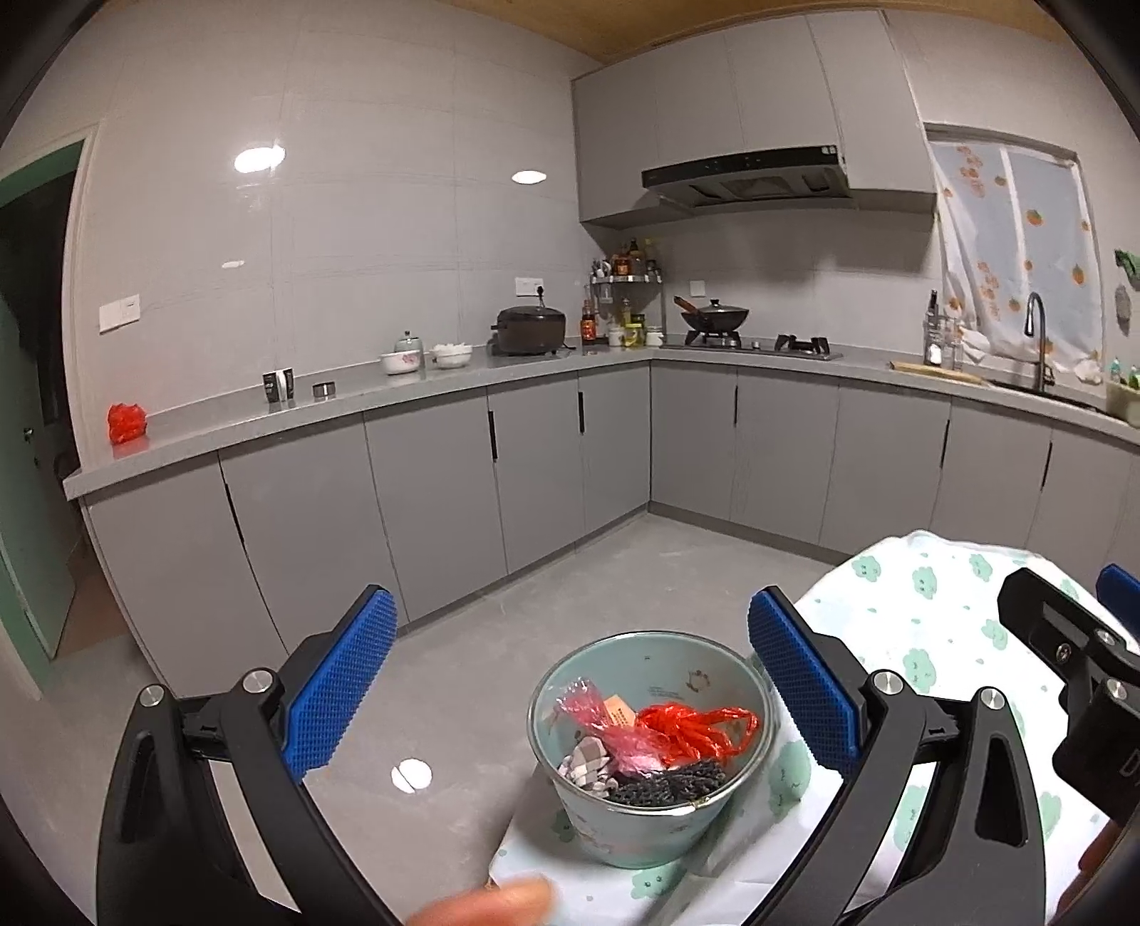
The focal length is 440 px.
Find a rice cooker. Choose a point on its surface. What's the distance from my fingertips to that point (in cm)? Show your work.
Where the fingertips would meet: pixel (569, 583), depth ≈ 13.1 cm
Rice cooker: pixel (531, 330), depth ≈ 165.6 cm
Forward = object depth - fingertip depth = 165.6 - 13.1 = 152.5 cm
Right of the fingertips ≈ -15.1 cm
Down from the fingertips ≈ -57.5 cm
Total distance = sqrt(forward^2 + right^2 + down^2) = sqrt(152.5^2 + (-15.1)^2 + (-57.5)^2) = 163.7 cm
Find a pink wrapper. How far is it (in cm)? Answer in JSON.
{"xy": [606, 727], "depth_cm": 36.2}
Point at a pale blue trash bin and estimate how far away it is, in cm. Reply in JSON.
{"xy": [645, 820], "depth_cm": 24.8}
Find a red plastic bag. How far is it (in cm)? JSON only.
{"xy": [702, 727], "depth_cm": 34.7}
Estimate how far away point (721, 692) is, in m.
0.405
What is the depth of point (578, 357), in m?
1.517
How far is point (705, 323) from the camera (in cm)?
178.4
